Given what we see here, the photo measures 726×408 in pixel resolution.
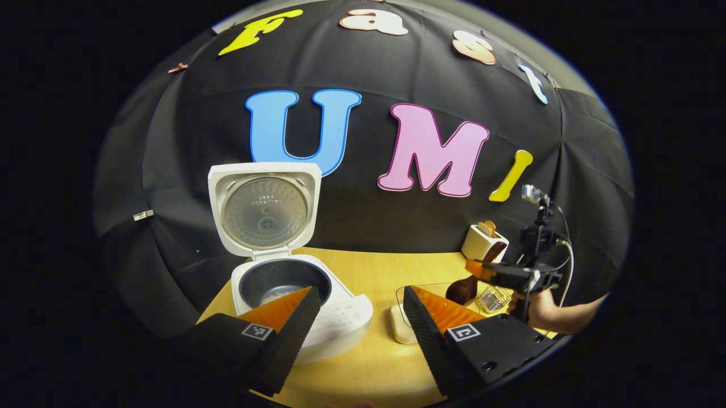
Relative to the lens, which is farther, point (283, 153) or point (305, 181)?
point (283, 153)

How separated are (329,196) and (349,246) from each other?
26.5cm

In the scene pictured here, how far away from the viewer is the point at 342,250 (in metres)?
0.741

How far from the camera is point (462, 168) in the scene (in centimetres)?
55.0

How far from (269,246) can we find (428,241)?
0.622m

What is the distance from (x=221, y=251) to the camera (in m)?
0.621

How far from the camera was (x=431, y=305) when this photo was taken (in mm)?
105

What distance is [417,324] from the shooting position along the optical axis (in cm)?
9.7

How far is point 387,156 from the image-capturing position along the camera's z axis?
52.2 cm

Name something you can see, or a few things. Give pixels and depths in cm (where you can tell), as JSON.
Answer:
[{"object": "shallow clear container", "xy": [404, 317]}, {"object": "white plastic rice cooker", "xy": [337, 321], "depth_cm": 23.4}, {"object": "dark round inner pot", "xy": [282, 286], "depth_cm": 42.9}]

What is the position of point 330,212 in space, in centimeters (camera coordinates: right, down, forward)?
(-11.1, 1.1, 62.6)

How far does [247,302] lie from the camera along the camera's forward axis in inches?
10.02

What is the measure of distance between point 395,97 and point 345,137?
0.668ft

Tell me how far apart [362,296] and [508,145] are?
0.771m

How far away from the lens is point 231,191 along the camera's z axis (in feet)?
0.950

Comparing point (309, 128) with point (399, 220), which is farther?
point (399, 220)

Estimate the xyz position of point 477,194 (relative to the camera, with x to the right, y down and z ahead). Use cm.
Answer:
(45.9, -7.0, 62.1)

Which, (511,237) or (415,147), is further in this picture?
(511,237)
